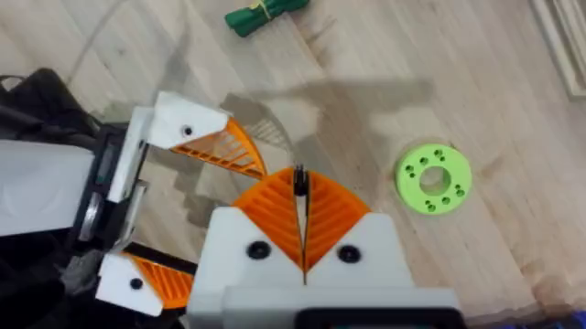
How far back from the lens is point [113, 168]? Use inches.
9.3 inches
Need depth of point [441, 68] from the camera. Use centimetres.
40.1 centimetres
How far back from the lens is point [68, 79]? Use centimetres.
42.5 centimetres
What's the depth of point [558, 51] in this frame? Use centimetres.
38.3 centimetres
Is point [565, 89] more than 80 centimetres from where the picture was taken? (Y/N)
N
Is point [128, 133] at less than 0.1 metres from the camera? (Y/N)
N
